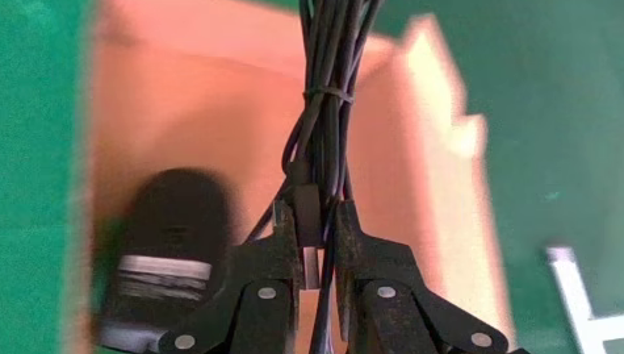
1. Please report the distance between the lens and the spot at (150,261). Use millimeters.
267 mm
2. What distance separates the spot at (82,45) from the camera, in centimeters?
32.3 cm
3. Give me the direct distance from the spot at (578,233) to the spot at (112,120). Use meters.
0.413 m
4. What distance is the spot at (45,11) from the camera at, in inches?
12.6 in
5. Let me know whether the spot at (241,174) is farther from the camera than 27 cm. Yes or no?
Yes
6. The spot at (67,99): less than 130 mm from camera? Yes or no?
No
